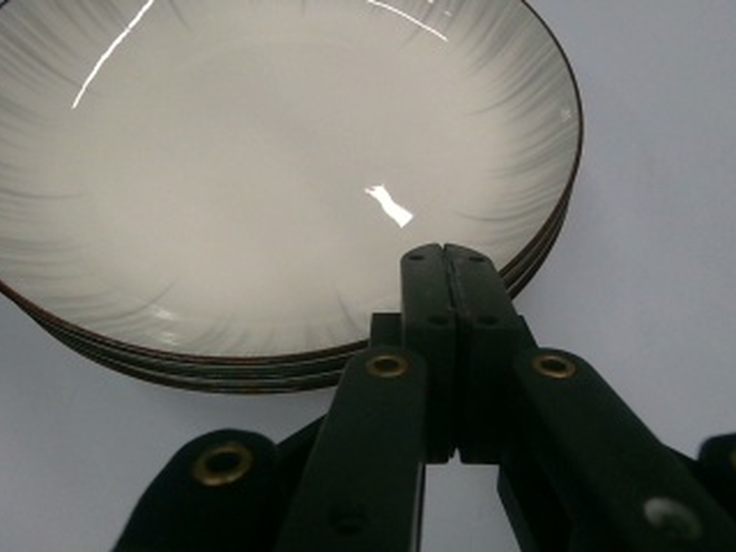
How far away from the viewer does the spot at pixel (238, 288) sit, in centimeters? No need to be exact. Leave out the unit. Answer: 16
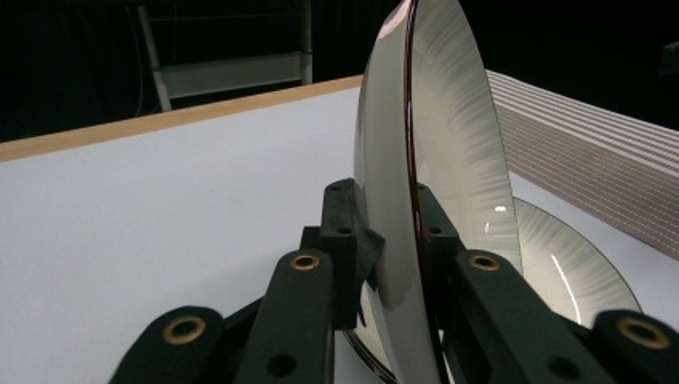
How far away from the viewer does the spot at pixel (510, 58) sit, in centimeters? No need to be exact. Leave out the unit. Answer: 97
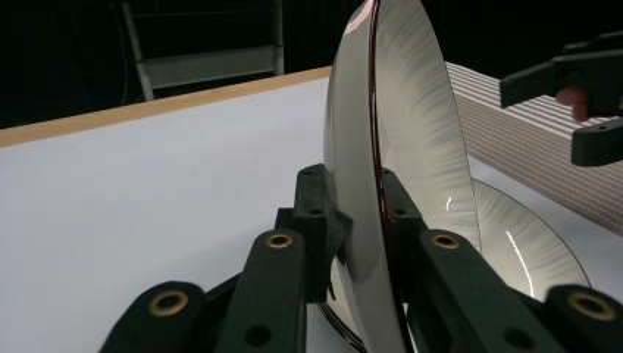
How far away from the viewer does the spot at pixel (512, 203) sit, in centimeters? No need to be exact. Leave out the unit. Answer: 25
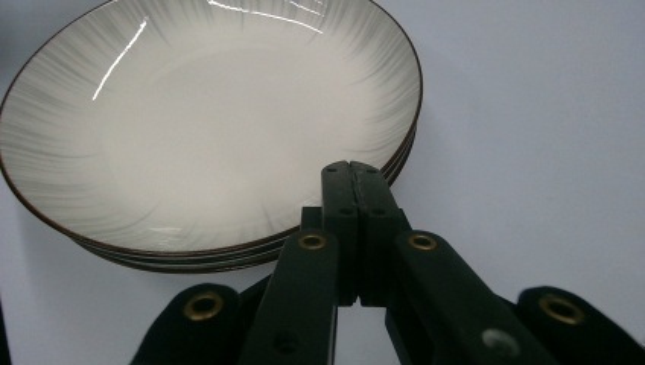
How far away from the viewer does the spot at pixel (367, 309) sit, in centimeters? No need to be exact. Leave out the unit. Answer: 13
